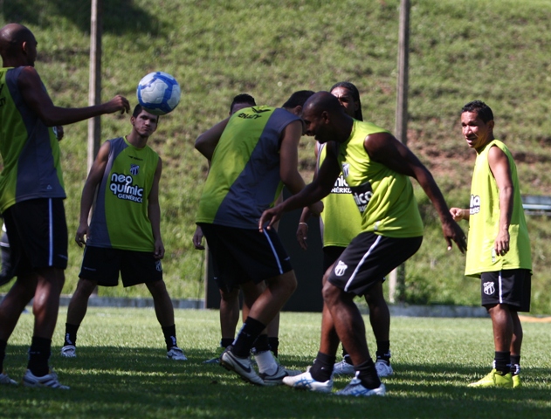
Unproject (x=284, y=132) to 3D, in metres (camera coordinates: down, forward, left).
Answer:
(-0.53, 12.50, -0.06)

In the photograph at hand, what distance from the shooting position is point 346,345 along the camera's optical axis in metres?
11.2

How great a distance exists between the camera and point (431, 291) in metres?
45.8

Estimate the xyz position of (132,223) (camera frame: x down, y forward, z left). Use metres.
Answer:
(0.13, 16.86, 1.33)

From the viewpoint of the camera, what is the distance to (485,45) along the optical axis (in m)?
78.8

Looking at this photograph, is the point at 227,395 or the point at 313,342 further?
the point at 313,342

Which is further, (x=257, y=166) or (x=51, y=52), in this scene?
(x=51, y=52)

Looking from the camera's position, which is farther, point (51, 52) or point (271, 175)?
point (51, 52)

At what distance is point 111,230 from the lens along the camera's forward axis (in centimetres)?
1675

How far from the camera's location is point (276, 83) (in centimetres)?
6944

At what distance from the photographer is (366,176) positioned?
1158 cm

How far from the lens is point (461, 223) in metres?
42.1

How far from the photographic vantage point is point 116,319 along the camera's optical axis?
98.3 feet

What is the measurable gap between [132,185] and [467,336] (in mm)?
10057

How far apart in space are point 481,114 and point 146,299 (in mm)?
28508

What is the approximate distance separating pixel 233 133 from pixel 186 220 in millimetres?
39574

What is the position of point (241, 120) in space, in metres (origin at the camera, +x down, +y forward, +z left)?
(-0.63, 12.81, 0.24)

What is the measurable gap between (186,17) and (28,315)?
1883 inches

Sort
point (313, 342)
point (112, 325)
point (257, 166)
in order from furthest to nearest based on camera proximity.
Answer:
point (112, 325) → point (313, 342) → point (257, 166)

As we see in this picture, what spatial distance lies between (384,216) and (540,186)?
46.6 m

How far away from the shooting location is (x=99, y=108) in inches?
441

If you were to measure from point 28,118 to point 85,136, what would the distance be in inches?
1923

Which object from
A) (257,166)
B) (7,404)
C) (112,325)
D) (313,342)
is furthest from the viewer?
(112,325)
